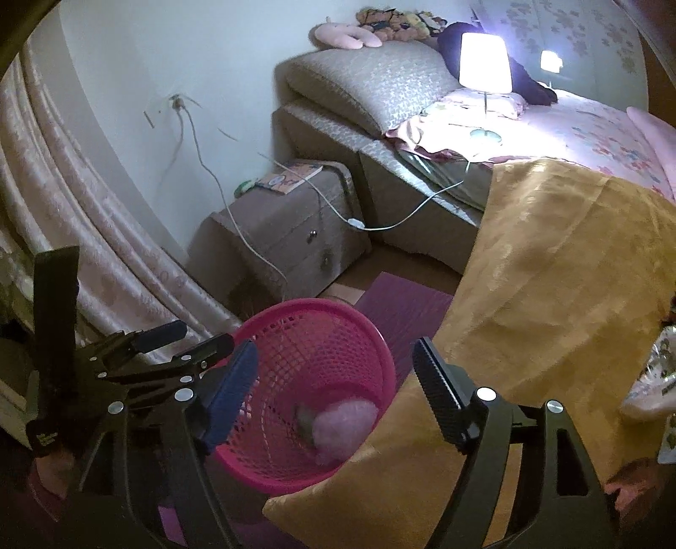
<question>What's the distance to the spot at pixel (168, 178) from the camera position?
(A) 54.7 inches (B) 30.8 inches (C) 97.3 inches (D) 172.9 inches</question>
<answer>(B) 30.8 inches</answer>
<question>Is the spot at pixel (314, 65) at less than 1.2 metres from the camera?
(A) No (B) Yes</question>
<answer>(B) Yes</answer>
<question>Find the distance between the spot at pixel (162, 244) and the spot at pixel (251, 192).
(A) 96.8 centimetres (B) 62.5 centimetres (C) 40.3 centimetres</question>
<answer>(C) 40.3 centimetres</answer>
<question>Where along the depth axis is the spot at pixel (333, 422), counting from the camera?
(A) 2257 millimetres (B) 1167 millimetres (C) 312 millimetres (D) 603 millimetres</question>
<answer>(C) 312 millimetres</answer>
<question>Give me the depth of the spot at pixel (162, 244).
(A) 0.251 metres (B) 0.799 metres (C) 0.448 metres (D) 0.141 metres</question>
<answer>(B) 0.799 metres</answer>
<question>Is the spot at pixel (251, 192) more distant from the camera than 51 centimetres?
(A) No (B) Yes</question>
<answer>(B) Yes</answer>
